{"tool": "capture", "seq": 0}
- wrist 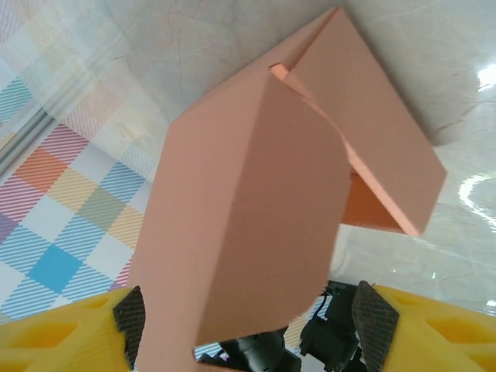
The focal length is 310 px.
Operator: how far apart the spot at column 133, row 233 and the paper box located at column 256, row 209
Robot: 745 mm
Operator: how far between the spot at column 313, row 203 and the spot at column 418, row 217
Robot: 59 mm
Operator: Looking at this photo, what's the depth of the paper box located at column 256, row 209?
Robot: 112 mm
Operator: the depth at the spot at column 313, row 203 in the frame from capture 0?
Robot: 121 mm
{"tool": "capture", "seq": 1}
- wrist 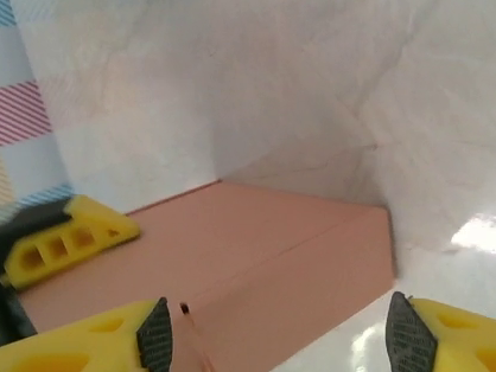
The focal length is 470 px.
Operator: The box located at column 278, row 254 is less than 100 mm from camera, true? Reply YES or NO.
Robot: NO
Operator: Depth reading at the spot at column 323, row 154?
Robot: 233 mm
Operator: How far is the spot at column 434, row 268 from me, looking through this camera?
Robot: 201 mm
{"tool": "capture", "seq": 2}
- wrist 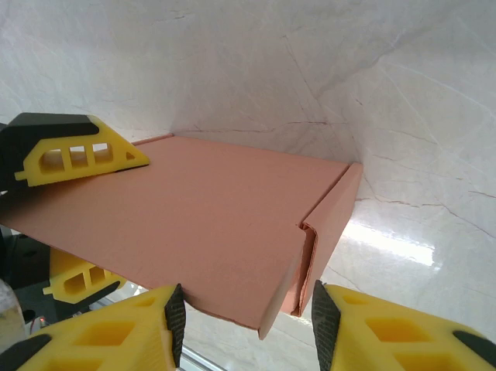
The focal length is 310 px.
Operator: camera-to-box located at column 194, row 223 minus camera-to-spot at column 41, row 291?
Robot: -21 mm
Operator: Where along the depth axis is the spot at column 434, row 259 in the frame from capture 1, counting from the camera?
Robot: 199 mm
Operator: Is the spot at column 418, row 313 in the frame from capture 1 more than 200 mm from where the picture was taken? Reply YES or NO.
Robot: NO
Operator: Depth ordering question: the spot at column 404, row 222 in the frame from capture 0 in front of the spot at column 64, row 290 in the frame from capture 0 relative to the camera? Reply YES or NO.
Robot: YES
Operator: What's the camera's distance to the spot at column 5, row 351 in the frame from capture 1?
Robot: 74 mm
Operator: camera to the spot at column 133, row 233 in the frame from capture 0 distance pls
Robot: 788 mm
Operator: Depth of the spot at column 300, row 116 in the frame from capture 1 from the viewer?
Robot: 236 mm
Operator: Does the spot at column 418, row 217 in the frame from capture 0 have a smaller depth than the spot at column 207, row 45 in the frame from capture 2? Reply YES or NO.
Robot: YES
